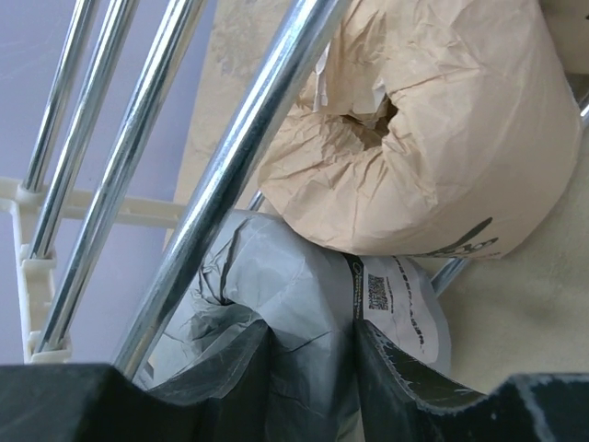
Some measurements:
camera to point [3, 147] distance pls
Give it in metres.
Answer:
0.428 m
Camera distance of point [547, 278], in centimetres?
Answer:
20.2 cm
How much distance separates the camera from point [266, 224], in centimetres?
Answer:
15.0 cm
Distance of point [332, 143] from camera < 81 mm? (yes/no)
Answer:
No
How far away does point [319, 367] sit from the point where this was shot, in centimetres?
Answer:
12.4 cm
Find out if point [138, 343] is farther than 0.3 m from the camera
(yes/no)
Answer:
No
